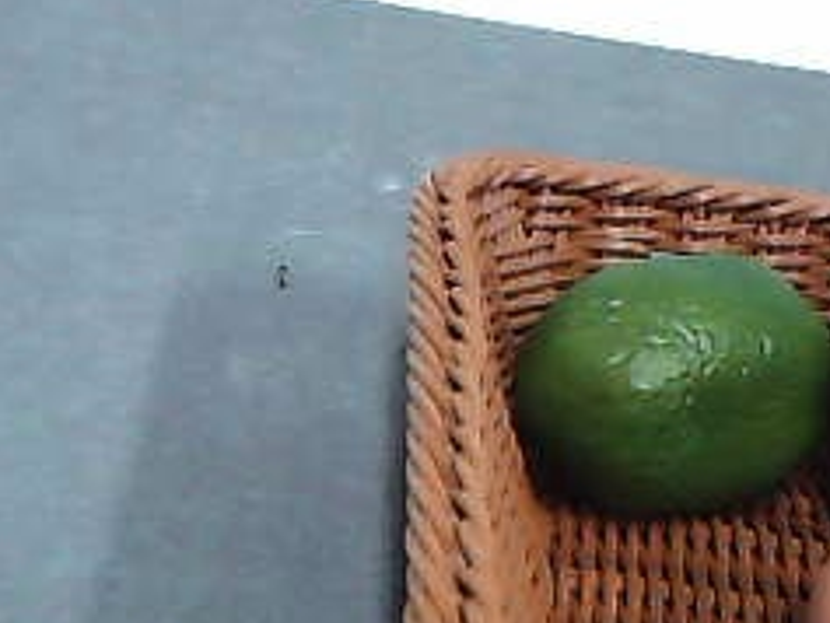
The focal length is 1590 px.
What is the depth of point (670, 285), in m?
0.346
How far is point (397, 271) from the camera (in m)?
0.484
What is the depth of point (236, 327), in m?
0.438
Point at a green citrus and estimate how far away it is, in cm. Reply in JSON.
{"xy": [674, 372], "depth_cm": 33.5}
